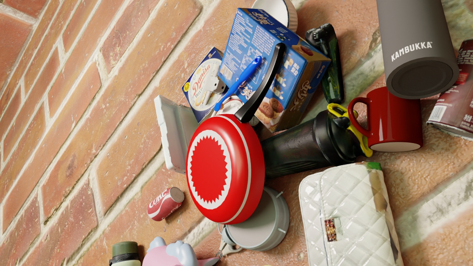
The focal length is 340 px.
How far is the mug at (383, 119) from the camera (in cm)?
50.3
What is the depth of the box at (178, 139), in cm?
78.8
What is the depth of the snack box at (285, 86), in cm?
65.5
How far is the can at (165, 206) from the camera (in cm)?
84.5
